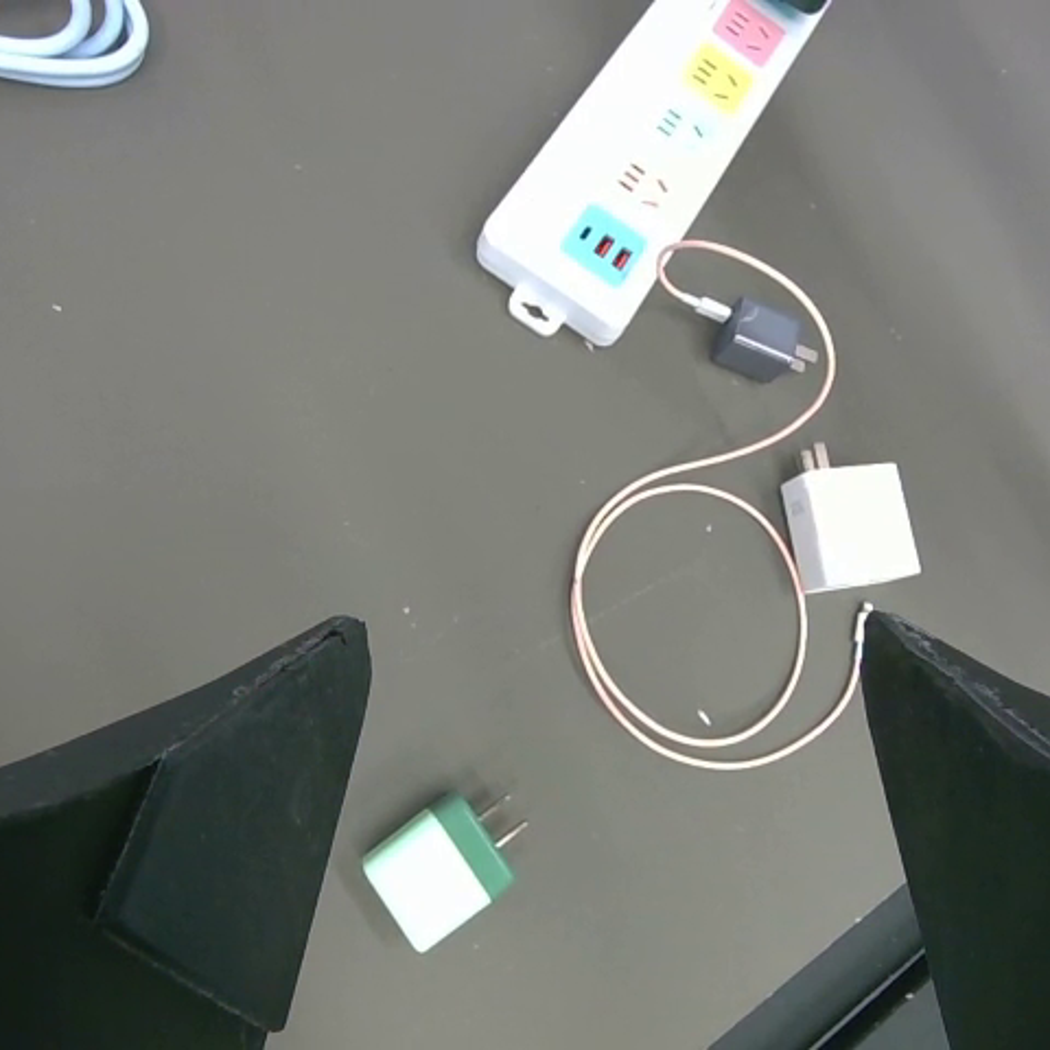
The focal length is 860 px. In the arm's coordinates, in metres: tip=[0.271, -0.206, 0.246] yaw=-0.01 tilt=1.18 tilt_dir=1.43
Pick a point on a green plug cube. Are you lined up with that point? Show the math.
Green plug cube: at (436, 873)
Where the gripper would land, going straight down: (450, 722)
Error right in the picture: about -0.005 m
Error up in the picture: about -0.057 m
Picture right, in the arm's axes = (cos(yaw), sin(yaw)) = (cos(-0.01), sin(-0.01)) = (1.000, -0.010)
Picture up, in the arm's axes = (-sin(yaw), cos(yaw)) = (0.010, 1.000)
Move = error right * picture right + error up * picture up = -0.005 * (1.000, -0.010) + (-0.057) * (0.010, 1.000) = (-0.006, -0.057) m
Target = tip + move = (0.271, -0.206) + (-0.006, -0.057) = (0.265, -0.263) m
Distance to move = sqrt((-0.006)^2 + (-0.057)^2) = 0.057 m
Lined up (within 0.02 m)? 0.057 >= 0.02, so no
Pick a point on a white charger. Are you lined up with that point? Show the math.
White charger: at (845, 512)
Where the gripper would land, going straight down: (450, 722)
Error right in the picture: about 0.178 m
Error up in the picture: about 0.100 m
Picture right, in the arm's axes = (cos(yaw), sin(yaw)) = (cos(-0.01), sin(-0.01)) = (1.000, -0.010)
Picture up, in the arm's axes = (-sin(yaw), cos(yaw)) = (0.010, 1.000)
Move = error right * picture right + error up * picture up = 0.178 * (1.000, -0.010) + 0.100 * (0.010, 1.000) = (0.179, 0.098) m
Target = tip + move = (0.271, -0.206) + (0.179, 0.098) = (0.450, -0.108) m
Distance to move = sqrt(0.179^2 + 0.098^2) = 0.204 m
Lined up (within 0.02 m)? 0.204 >= 0.02, so no
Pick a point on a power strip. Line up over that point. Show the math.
Power strip: at (617, 187)
Where the gripper would land, going straight down: (450, 722)
Error right in the picture: about 0.062 m
Error up in the picture: about 0.250 m
Picture right, in the arm's axes = (cos(yaw), sin(yaw)) = (cos(-0.01), sin(-0.01)) = (1.000, -0.010)
Picture up, in the arm's axes = (-sin(yaw), cos(yaw)) = (0.010, 1.000)
Move = error right * picture right + error up * picture up = 0.062 * (1.000, -0.010) + 0.250 * (0.010, 1.000) = (0.065, 0.249) m
Target = tip + move = (0.271, -0.206) + (0.065, 0.249) = (0.336, 0.043) m
Distance to move = sqrt(0.065^2 + 0.249^2) = 0.257 m
Lined up before moving (within 0.02 m)? 0.257 >= 0.02, so no
